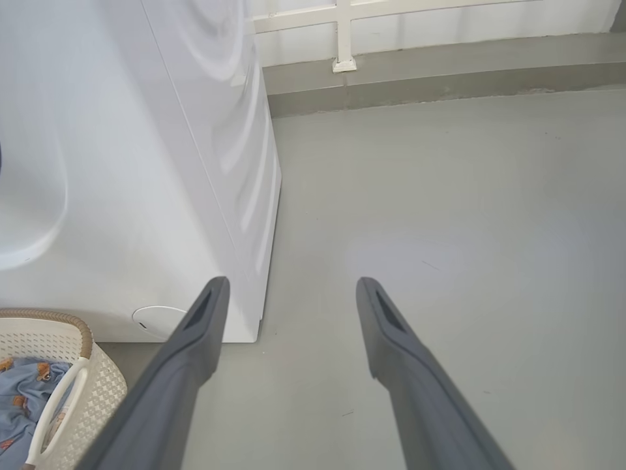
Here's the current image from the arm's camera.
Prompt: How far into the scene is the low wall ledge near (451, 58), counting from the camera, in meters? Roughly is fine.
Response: It's about 1.00 m away.

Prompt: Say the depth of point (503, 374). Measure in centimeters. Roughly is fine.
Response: 43 cm, roughly.

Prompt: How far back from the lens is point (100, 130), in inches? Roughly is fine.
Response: 9 in from the camera.

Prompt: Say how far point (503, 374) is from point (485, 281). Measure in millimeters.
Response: The distance is about 149 mm.

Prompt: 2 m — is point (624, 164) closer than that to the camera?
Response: yes

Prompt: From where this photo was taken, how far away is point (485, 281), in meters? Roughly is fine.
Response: It's about 0.53 m away.

